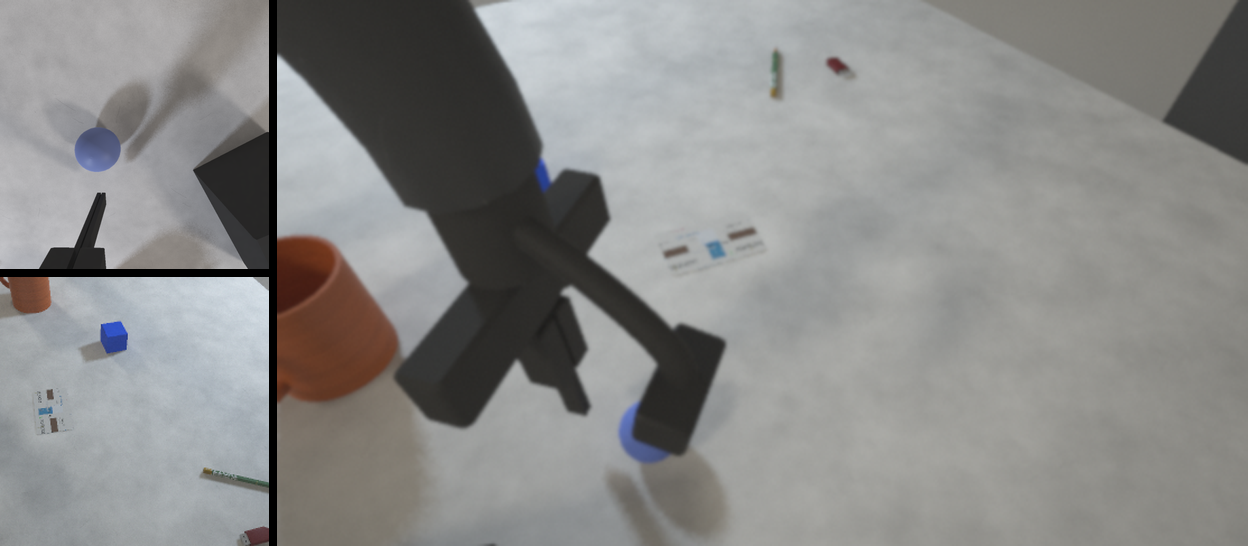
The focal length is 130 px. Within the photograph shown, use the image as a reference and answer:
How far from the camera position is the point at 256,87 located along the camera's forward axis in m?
0.12

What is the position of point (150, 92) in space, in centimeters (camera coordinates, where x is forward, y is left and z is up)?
(12.3, -1.6, 4.1)

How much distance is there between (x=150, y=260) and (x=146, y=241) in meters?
0.03

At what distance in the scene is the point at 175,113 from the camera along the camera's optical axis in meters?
0.13

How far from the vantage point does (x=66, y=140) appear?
0.440ft

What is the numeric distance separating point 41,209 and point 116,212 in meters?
0.09

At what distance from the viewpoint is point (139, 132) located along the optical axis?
0.432 feet

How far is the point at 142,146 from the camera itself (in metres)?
0.14

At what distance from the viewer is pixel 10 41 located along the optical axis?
0.11 m

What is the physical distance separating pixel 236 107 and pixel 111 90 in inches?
4.87

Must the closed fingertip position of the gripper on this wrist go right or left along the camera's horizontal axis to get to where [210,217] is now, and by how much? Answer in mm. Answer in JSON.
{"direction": "right", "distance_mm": 124}

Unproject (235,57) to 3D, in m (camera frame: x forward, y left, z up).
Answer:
(0.116, -0.092, 0.070)

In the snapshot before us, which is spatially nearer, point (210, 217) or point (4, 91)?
point (4, 91)

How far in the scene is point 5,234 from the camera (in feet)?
0.53

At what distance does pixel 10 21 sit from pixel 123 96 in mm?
116

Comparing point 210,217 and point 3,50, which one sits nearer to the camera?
point 3,50

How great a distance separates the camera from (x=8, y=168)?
142mm

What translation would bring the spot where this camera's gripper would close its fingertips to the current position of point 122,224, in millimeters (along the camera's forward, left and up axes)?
(38, -16, -51)

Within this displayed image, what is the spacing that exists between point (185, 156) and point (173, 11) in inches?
5.28

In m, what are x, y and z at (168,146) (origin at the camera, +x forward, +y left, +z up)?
(0.135, -0.037, -0.013)

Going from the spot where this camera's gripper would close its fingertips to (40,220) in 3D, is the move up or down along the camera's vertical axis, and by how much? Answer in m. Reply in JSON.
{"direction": "down", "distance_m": 0.047}

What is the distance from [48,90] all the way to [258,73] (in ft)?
0.66

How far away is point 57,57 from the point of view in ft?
0.38

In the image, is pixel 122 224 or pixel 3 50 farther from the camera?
pixel 122 224

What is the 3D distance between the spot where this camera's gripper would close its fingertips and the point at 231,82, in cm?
16.5
